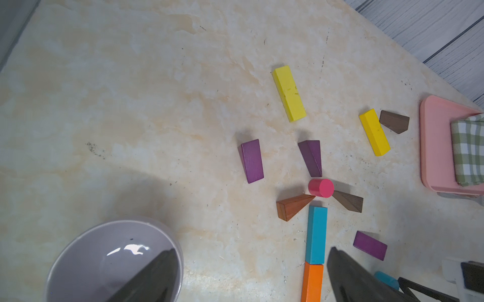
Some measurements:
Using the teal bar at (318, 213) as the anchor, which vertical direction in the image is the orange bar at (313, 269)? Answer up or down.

down

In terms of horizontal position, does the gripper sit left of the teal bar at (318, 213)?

Yes.

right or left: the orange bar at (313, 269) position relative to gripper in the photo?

right

